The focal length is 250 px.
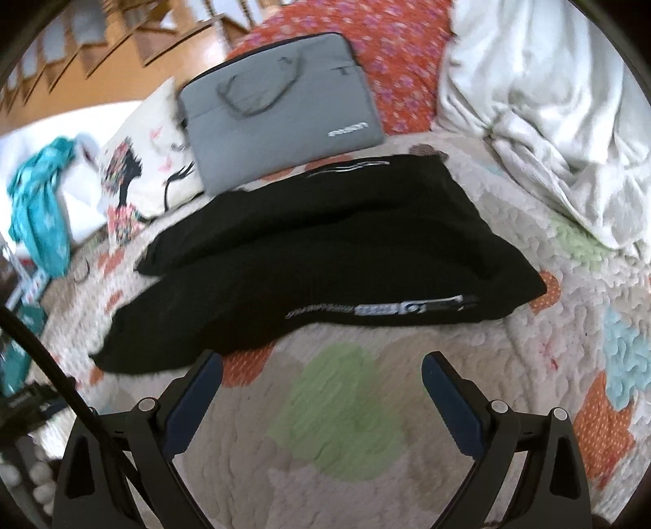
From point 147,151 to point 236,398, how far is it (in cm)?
57.4

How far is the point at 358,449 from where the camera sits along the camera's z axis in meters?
0.12

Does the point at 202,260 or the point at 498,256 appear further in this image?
the point at 202,260

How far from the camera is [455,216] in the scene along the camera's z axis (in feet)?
0.69

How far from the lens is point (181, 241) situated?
348 mm

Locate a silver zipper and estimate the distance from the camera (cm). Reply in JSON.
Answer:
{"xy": [383, 308], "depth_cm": 17.9}

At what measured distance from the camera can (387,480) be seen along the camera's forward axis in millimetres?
104

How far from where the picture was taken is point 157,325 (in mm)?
241

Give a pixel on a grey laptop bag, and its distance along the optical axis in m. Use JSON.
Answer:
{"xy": [281, 110], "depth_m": 0.391}

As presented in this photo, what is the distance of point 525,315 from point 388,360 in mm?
117

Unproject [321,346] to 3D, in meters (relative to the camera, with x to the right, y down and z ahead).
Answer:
(0.000, 0.050, 0.183)

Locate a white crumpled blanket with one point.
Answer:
[549,102]

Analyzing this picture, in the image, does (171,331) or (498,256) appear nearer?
(498,256)

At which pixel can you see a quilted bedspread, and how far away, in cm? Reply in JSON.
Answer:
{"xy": [346, 407], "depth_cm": 14.4}

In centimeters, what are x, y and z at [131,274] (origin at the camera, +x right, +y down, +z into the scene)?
(-38.6, -1.3, 39.9)

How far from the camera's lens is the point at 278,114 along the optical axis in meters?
0.40

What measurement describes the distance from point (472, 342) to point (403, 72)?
550 mm

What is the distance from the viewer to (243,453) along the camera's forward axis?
0.442 ft

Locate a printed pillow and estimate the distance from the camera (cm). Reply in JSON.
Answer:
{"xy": [134, 179], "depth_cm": 43.3}

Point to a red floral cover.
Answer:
(399,61)

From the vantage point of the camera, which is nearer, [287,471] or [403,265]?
[287,471]

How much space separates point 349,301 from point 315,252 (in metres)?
0.07

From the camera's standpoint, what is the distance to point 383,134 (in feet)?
1.28
